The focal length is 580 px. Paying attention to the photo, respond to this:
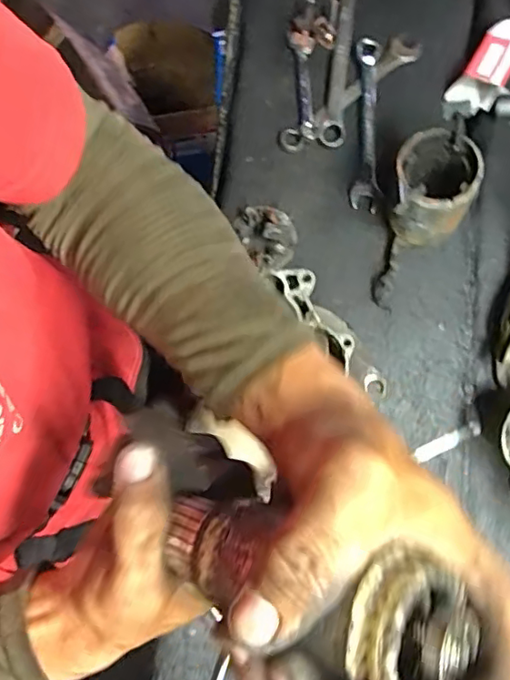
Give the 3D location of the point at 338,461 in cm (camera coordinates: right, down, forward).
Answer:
(2.7, 3.9, 18.5)

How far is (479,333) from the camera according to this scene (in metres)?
0.611

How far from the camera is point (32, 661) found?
28.5 cm

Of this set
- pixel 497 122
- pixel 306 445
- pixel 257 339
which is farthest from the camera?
pixel 497 122

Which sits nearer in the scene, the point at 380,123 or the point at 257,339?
the point at 257,339

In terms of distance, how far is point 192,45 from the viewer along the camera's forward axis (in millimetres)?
1556

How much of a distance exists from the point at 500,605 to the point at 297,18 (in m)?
0.674

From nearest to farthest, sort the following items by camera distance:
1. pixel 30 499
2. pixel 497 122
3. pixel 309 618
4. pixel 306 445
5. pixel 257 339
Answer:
pixel 309 618
pixel 306 445
pixel 257 339
pixel 30 499
pixel 497 122

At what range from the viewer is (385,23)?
67.8 cm

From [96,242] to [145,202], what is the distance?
0.034 metres

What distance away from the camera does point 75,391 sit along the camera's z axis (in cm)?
45.0

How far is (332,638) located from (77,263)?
24.4cm

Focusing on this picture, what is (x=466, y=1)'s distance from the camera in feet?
2.267

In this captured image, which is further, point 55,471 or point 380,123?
point 380,123

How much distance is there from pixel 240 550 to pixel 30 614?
154mm

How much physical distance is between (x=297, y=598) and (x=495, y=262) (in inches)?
21.44

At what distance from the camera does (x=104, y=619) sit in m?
0.248

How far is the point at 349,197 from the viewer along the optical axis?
25.30 inches

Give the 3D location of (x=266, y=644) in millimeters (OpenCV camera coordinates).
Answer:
(3, 89, 168)

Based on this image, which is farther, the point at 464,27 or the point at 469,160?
the point at 464,27

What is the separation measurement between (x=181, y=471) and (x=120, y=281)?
0.360 ft

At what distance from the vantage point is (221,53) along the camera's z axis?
5.048 ft

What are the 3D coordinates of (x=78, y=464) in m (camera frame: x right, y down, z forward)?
(-0.140, 0.099, 0.456)
